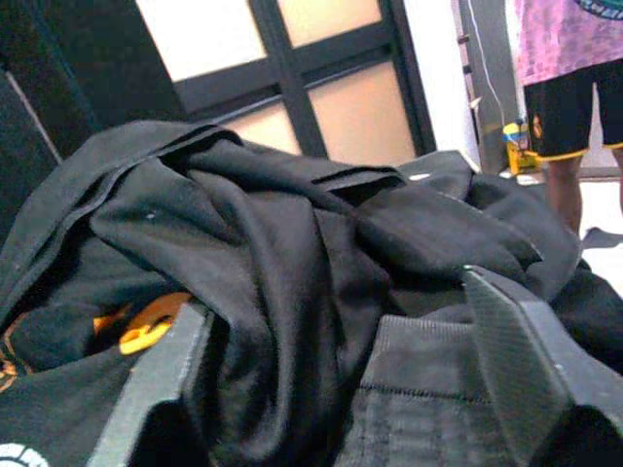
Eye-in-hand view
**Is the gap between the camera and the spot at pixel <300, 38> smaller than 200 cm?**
yes

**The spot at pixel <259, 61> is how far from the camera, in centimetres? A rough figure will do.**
78 cm

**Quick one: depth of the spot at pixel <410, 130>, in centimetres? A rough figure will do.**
104 cm

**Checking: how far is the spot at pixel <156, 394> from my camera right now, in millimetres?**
65 mm

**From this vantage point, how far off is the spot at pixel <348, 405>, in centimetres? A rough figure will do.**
10 cm

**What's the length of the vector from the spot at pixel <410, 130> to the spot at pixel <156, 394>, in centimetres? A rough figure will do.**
106 cm

